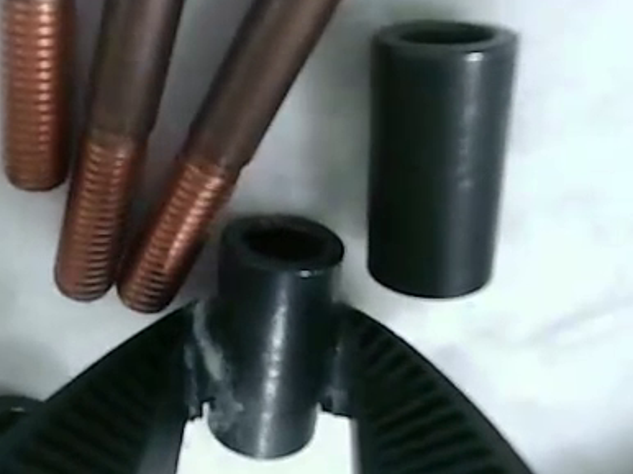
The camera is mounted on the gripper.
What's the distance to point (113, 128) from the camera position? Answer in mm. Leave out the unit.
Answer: 101
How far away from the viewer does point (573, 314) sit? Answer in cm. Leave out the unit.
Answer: 12.9
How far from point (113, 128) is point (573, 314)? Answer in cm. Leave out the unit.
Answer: 8.1
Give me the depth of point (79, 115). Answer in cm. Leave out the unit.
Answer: 11.0
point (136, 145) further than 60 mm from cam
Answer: yes
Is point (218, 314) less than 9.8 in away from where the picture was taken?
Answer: yes
